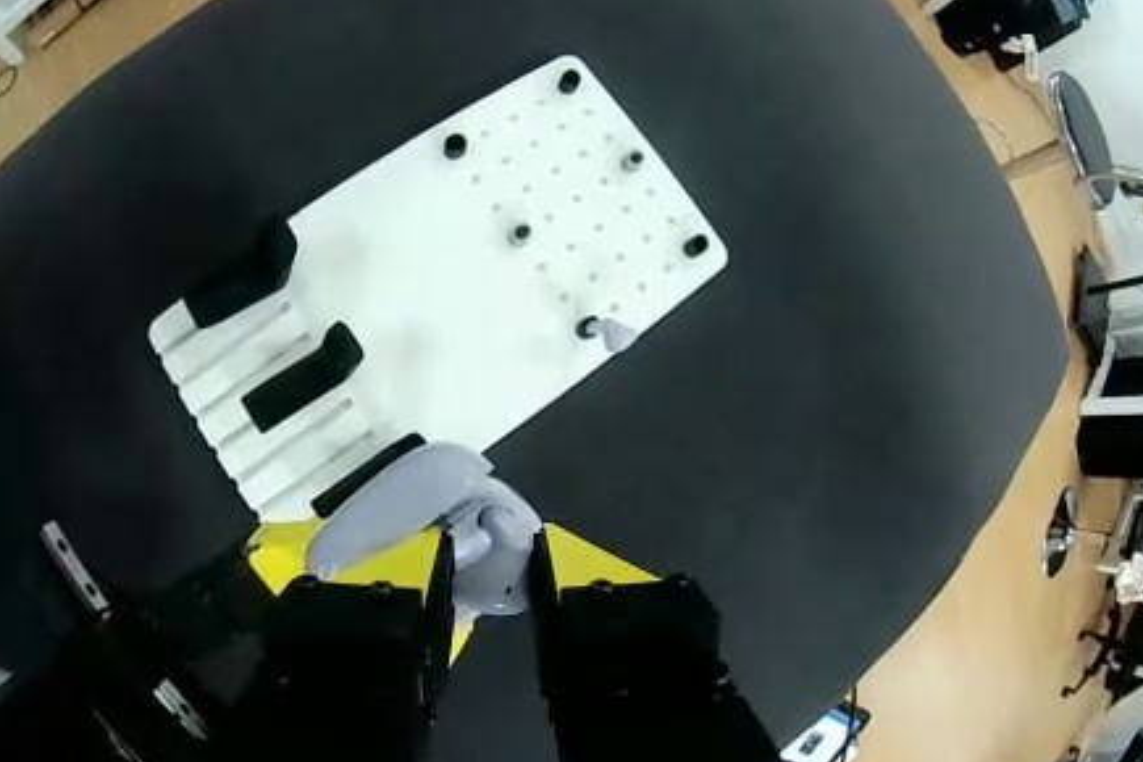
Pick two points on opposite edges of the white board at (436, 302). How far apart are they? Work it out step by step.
True size ≈ 15.8 cm
Opposite edges: (352, 179), (520, 424)
Size in pixels = sqrt((520 - 352)^2 + (424 - 179)^2) = 297 px
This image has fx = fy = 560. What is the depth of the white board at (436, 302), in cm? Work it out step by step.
Distance = focal length * true size / size in pixels = 560 * 15.8 / 297 = 29.8 cm
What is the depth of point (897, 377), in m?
0.326
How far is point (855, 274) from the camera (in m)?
0.328
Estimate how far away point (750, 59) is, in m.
0.337
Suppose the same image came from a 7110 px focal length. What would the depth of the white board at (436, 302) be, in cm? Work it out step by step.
Distance = focal length * true size / size in pixels = 7110 * 15.8 / 297 = 378.2 cm
